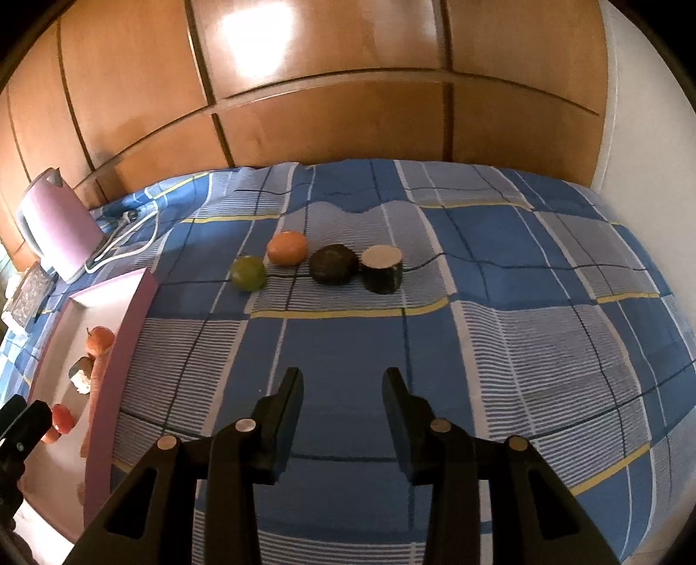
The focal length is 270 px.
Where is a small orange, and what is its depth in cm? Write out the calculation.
Pixel: (286, 250)
Opposite edges: (266, 248), (307, 248)
Apparent size = 307 - 266 = 41 px
Physical size ≈ 3.9 cm
Depth = focal length · physical size / apparent size = 270 · 3.9 / 41 = 25.7 cm
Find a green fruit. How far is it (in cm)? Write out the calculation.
Pixel: (247, 273)
Opposite edges: (245, 291), (251, 256)
Apparent size = √((251 - 245)² + (291 - 256)²) = 36 px
Physical size ≈ 3.1 cm
Depth = focal length · physical size / apparent size = 270 · 3.1 / 36 = 23.2 cm
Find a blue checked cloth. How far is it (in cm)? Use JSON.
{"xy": [533, 318], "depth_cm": 17.5}
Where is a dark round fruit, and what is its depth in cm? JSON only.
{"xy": [334, 264], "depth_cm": 21.8}
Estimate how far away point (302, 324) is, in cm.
20.4
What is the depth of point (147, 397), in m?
0.167
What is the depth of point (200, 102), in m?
0.313
